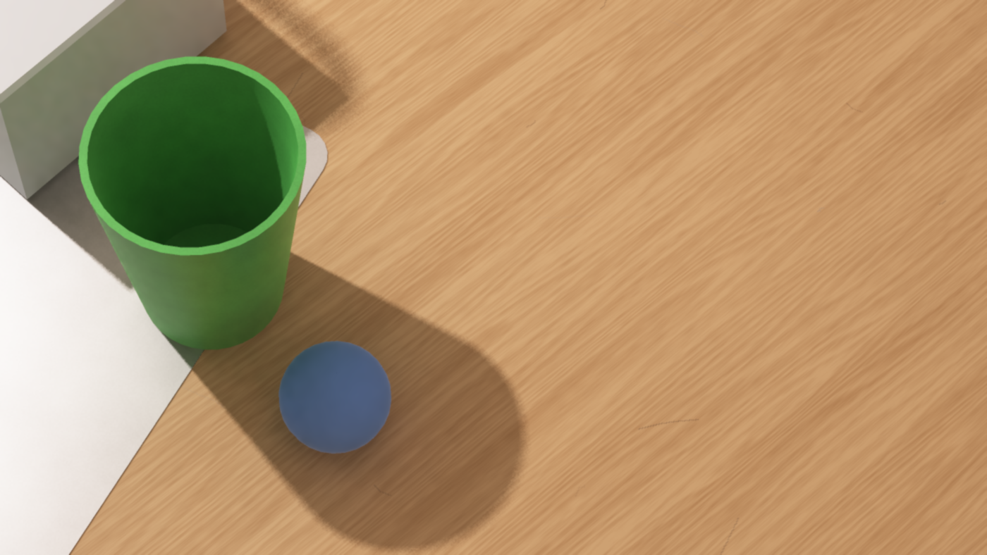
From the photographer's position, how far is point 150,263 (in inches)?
33.11

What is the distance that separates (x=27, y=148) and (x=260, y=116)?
10.8 cm

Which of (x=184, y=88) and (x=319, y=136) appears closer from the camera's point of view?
(x=184, y=88)

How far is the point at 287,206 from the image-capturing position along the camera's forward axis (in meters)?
0.835

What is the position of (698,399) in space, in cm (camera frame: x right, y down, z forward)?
(8.1, 4.8, 92.8)

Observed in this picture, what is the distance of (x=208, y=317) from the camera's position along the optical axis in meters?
0.890

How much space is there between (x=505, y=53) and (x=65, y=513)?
0.267 m

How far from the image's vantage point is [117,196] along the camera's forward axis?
0.884m

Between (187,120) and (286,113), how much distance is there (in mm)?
53

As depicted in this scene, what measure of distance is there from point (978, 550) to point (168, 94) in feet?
1.160

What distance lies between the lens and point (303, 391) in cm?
88.0

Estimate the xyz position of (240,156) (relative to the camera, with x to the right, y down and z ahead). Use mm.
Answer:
(-97, -47, 903)

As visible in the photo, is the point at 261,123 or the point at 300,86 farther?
the point at 300,86

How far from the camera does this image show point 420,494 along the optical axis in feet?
2.971

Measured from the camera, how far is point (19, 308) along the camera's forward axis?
932mm

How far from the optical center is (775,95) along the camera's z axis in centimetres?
99.0

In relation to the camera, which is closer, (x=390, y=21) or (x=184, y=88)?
(x=184, y=88)
